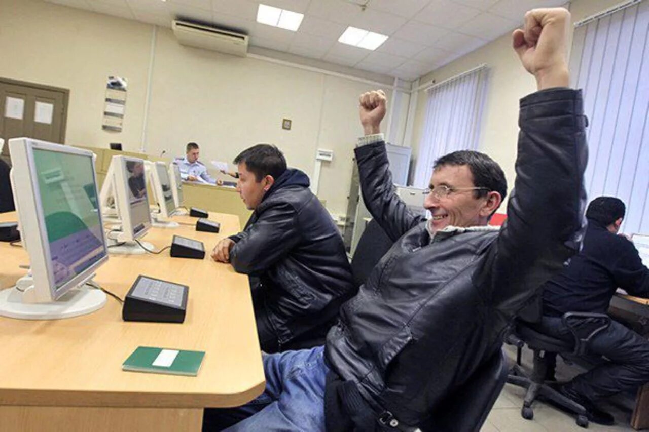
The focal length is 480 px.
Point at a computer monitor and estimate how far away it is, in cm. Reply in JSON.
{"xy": [127, 205], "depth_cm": 159.6}
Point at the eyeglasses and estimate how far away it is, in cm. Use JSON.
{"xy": [449, 190], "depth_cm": 122.4}
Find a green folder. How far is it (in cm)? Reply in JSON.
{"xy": [164, 360], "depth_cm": 90.2}
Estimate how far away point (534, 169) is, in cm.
90.4
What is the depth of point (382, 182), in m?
1.696
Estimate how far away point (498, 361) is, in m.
1.040
